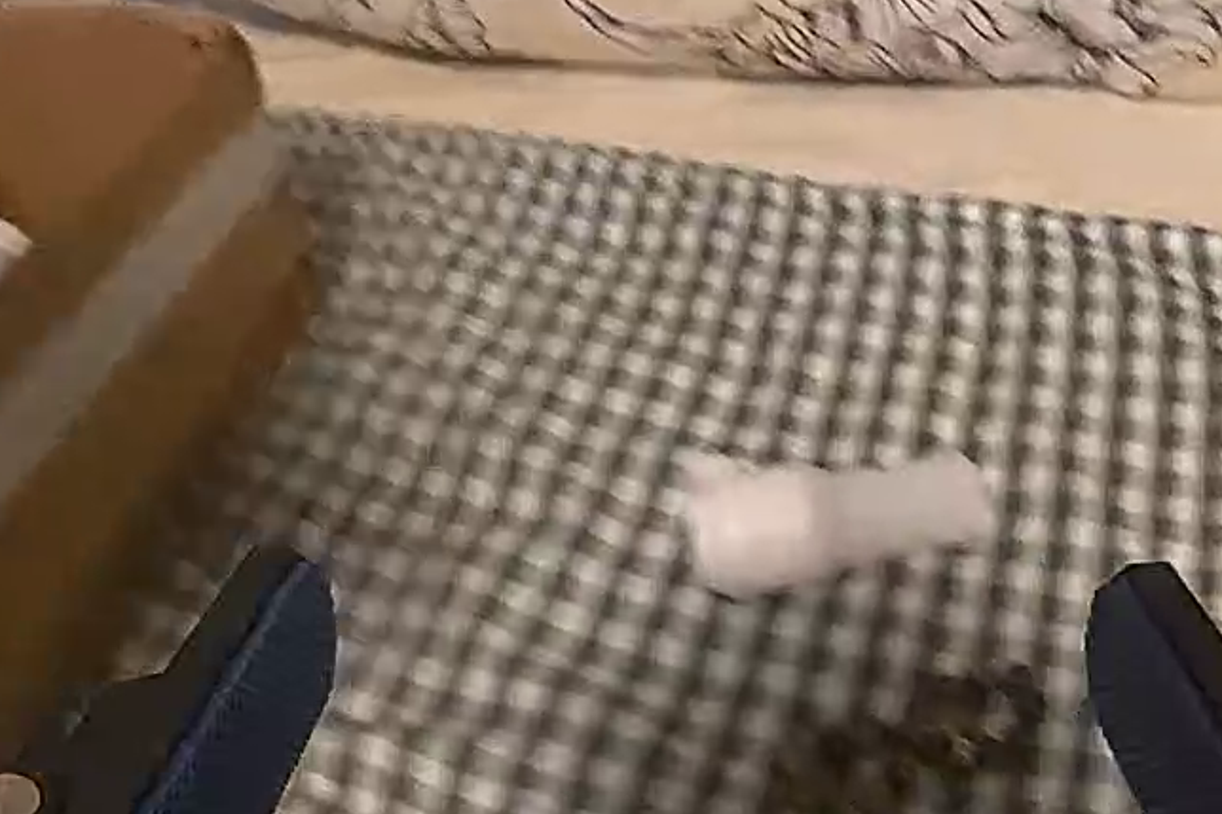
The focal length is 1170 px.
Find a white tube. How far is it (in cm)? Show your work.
Pixel: (830, 520)
Edges: (682, 525), (999, 525)
Size in pixels = 999 − 682 = 317 px
Physical size ≈ 10.8 cm
Distance from the camera = focal length × physical size / size in pixels = 1170 × 10.8 / 317 = 39.9 cm
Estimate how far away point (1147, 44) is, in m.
0.571
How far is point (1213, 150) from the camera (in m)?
0.560
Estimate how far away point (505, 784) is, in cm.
34.0
